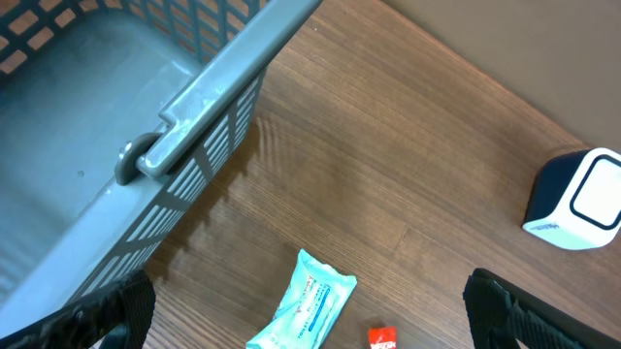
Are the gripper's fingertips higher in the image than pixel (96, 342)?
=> Yep
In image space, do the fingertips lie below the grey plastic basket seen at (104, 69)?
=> Yep
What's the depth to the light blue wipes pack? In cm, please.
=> 35.9cm
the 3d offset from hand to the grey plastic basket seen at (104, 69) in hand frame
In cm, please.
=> 23.8cm to the left, 2.4cm up, 30.5cm forward
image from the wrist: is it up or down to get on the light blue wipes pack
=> Down
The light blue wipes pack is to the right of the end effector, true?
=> Yep
